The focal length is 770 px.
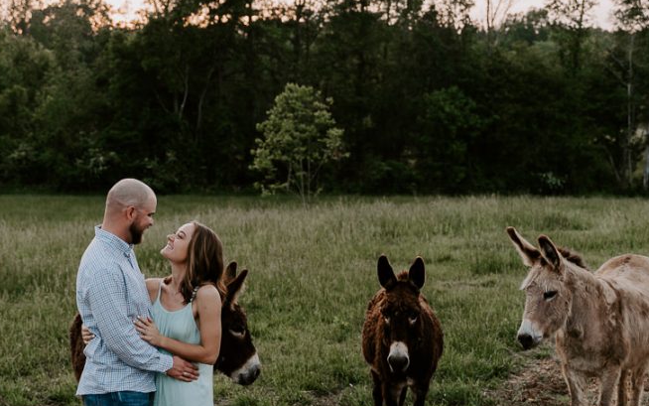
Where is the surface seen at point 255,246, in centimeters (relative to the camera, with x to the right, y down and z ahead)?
(-145, 92, 1612)

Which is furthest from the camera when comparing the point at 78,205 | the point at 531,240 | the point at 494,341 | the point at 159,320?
the point at 78,205

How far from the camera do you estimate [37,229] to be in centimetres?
2099

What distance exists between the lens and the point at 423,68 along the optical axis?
5013 centimetres

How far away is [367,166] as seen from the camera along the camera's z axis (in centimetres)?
4847

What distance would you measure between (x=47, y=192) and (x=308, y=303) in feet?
133

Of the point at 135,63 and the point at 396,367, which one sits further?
the point at 135,63

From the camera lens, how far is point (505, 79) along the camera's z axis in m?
50.5

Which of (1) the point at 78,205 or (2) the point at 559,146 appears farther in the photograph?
(2) the point at 559,146

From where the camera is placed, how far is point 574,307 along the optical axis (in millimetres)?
6209

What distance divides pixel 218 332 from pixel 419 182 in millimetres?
44181

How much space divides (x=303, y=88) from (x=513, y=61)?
19675mm

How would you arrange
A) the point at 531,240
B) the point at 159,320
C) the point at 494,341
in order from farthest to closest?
the point at 531,240 → the point at 494,341 → the point at 159,320

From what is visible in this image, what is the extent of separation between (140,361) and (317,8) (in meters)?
47.6

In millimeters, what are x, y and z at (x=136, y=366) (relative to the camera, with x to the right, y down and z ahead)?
(-1067, 929, 4291)

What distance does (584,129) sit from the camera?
1936 inches

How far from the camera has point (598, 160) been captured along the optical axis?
49.2 m

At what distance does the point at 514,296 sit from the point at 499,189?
36596 millimetres

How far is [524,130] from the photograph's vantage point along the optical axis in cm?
4990

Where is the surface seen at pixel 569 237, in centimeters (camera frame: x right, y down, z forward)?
(542, 78, 1747)

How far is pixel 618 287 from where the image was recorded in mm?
6619

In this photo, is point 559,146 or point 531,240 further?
point 559,146

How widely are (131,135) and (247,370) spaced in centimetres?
4494
